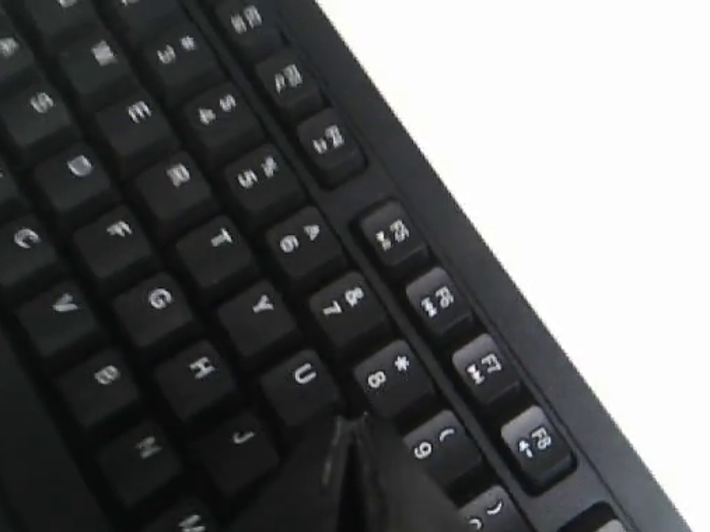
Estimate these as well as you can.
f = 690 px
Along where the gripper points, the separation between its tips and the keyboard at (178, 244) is 0.05 metres.
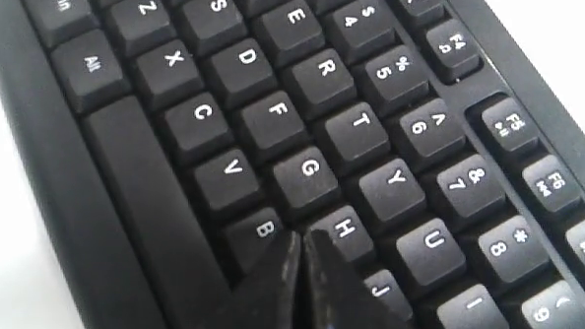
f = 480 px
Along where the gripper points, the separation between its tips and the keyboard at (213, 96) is 0.04 metres.
